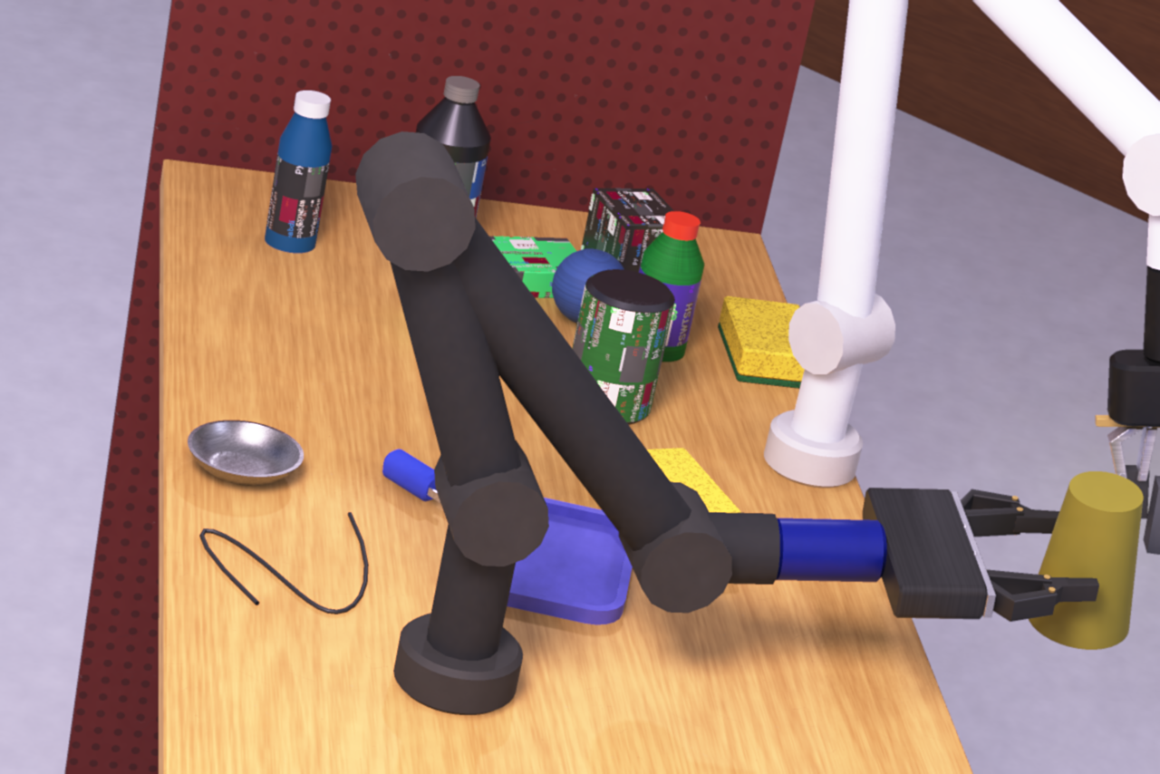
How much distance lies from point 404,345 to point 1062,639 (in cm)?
66.9

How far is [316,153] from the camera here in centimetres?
277.4

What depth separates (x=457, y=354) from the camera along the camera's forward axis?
2074 millimetres

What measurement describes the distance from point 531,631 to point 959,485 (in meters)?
2.465

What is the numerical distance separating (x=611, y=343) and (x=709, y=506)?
20.6cm

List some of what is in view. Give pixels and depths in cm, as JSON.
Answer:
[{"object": "plug", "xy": [410, 475], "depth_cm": 244.7}, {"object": "cup", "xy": [1097, 553], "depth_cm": 225.4}]

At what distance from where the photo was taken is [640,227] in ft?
9.170

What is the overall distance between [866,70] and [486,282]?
0.532 metres

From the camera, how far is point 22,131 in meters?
5.217

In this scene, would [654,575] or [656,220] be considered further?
[656,220]

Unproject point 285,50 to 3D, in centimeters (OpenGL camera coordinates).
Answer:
(-27.1, 30.9, -295.2)

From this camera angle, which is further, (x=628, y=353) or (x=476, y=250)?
(x=628, y=353)

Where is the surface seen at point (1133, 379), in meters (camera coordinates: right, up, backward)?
(0.400, 0.006, -2.320)

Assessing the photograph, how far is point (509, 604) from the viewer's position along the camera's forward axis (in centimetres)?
233.3

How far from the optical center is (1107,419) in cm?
235.1

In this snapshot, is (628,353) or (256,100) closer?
(628,353)

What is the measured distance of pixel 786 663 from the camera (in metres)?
2.335

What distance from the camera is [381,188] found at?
2.011 m
